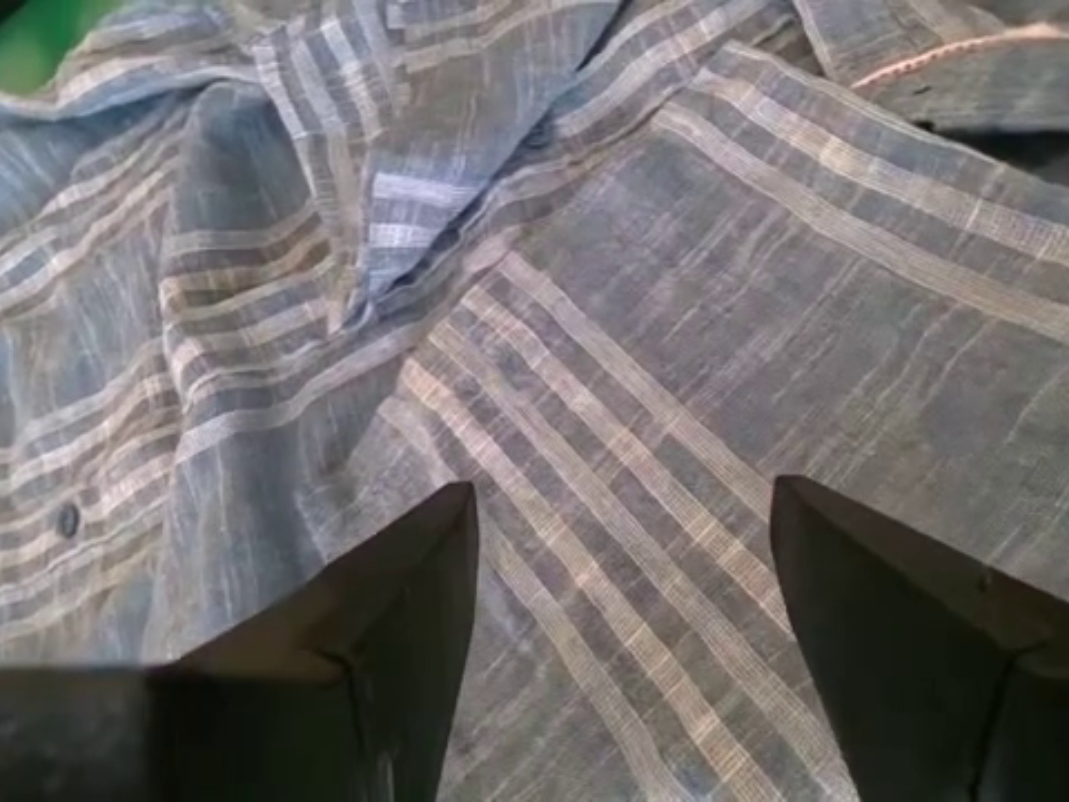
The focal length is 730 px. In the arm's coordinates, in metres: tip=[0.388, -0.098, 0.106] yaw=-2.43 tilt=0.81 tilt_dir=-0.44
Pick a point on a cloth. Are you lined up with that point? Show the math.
Cloth: at (606, 257)
Going straight down, the gripper lands at: (727, 586)
Error right in the picture ~ -0.032 m
Error up in the picture ~ 0.105 m
Picture right, in the arm's axes = (cos(yaw), sin(yaw)) = (cos(-2.43), sin(-2.43)) = (-0.757, -0.653)
Picture up, in the arm's axes = (-sin(yaw), cos(yaw)) = (0.653, -0.757)
Move = error right * picture right + error up * picture up = -0.032 * (-0.757, -0.653) + 0.105 * (0.653, -0.757) = (0.093, -0.059) m
Target = tip + move = (0.388, -0.098) + (0.093, -0.059) = (0.481, -0.157) m
Distance to move = sqrt(0.093**2 + (-0.059)**2) = 0.110 m
Lined up (within 0.02 m)? 0.110 >= 0.02, so no
